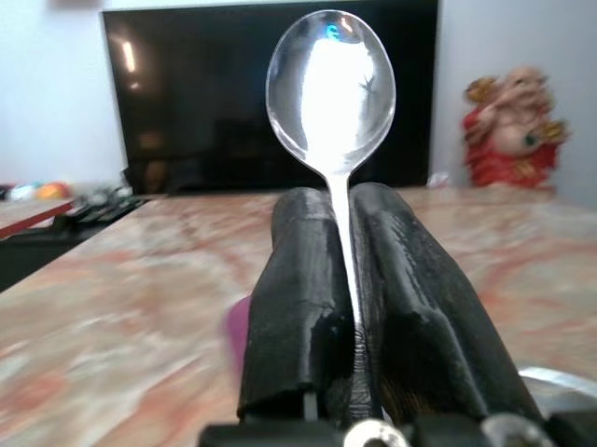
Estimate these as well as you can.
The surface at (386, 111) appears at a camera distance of 11cm.
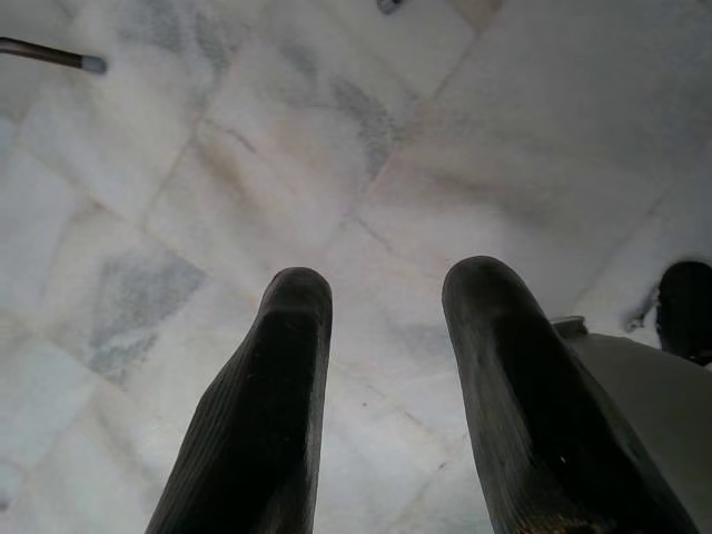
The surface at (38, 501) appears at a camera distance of 80cm.
